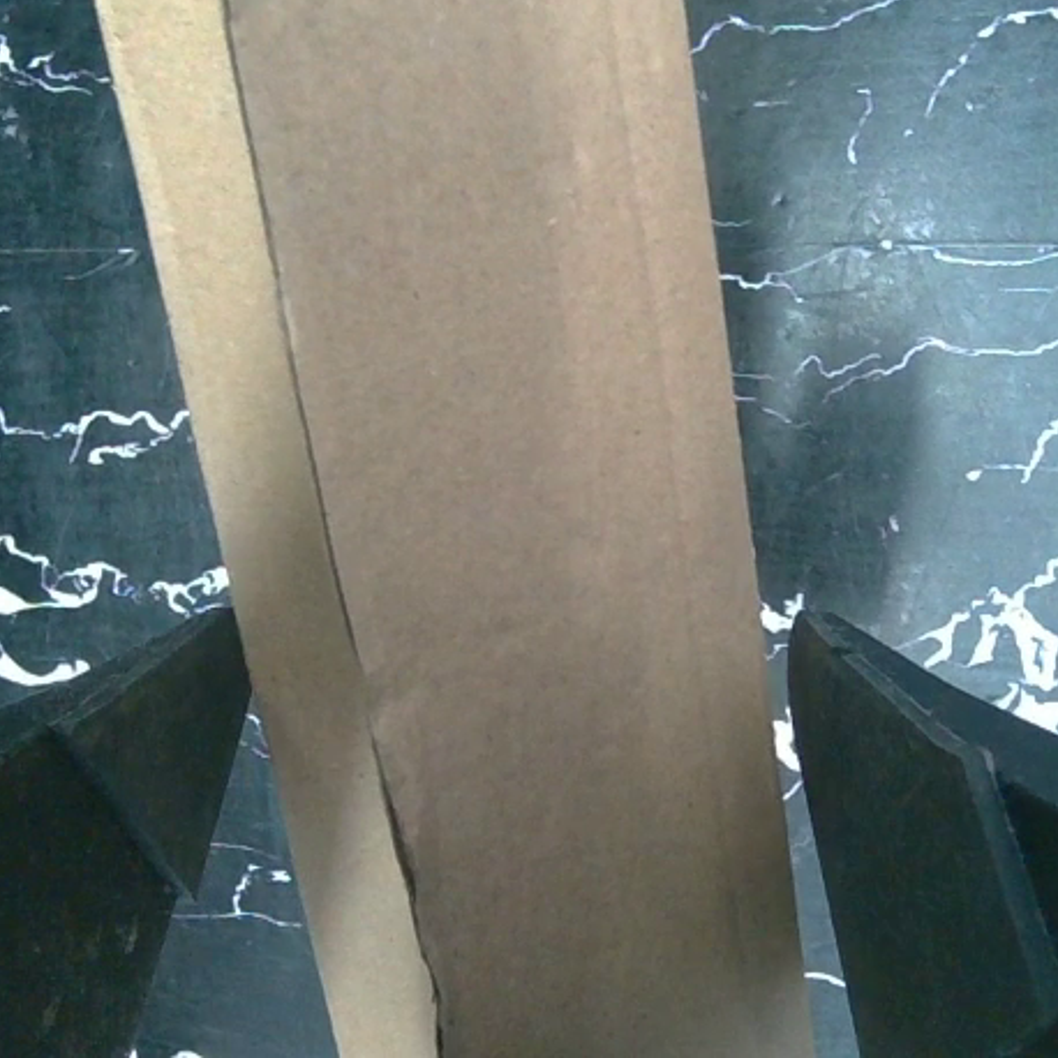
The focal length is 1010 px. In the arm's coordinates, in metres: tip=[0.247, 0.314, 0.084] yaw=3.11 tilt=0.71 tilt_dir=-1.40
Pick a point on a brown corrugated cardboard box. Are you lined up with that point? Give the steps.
Brown corrugated cardboard box: at (437, 243)
Going straight down, the gripper lands at: (512, 632)
Gap right in the picture: about 0.004 m
Gap up in the picture: about 0.052 m
Picture right, in the arm's axes = (cos(yaw), sin(yaw)) = (cos(3.11), sin(3.11)) = (-1.000, 0.032)
Picture up, in the arm's axes = (-sin(yaw), cos(yaw)) = (-0.032, -1.000)
Move = gap right * picture right + gap up * picture up = 0.004 * (-1.000, 0.032) + 0.052 * (-0.032, -1.000) = (-0.006, -0.052) m
Goal = tip + move = (0.247, 0.314) + (-0.006, -0.052) = (0.241, 0.262) m
Length of the move = sqrt((-0.006)^2 + (-0.052)^2) = 0.052 m
Lined up (within 0.02 m)? 0.052 >= 0.02, so no
